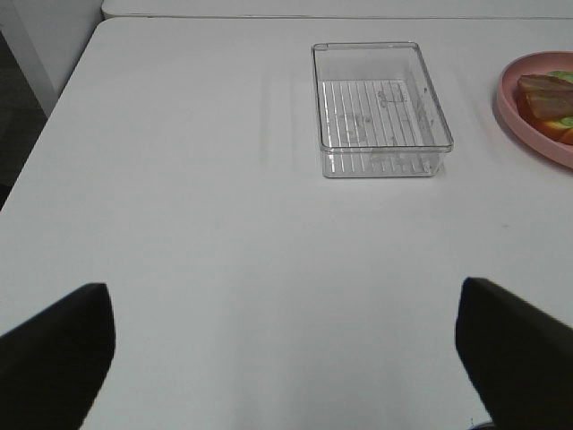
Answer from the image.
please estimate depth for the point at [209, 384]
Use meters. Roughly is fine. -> That's 0.34 m.
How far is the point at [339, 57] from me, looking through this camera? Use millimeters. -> About 565 mm from the camera.
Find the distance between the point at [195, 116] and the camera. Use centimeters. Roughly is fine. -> It's roughly 54 cm from the lens.
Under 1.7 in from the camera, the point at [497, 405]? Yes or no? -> no
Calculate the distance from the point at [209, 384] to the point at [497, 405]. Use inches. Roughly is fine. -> About 11 in apart.
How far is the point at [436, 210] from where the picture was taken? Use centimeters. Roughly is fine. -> The depth is 45 cm.
